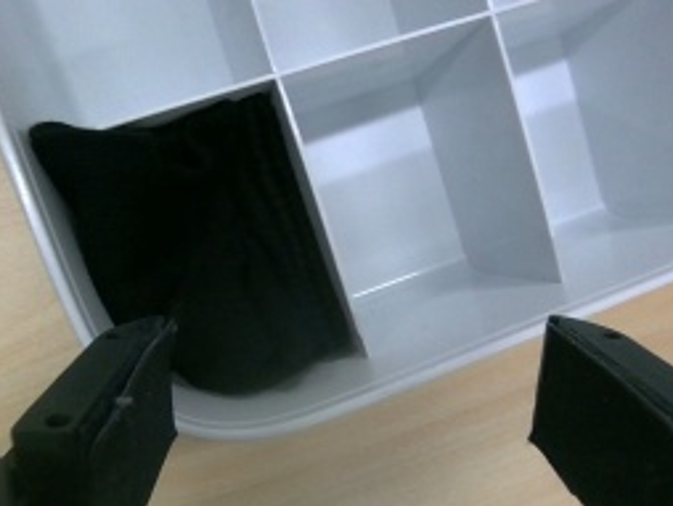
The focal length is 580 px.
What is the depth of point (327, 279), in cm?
15.7
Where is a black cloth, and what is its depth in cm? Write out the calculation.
Location: (178, 189)
Opposite edges: (153, 127), (243, 390)
Size in pixels = √((243 - 153)² + (390 - 127)²) = 278 px
Real size ≈ 6.9 cm
Distance from the camera = focal length × real size / size in pixels = 580 × 6.9 / 278 = 14.4 cm
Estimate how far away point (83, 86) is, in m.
0.181
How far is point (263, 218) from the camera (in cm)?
15.3
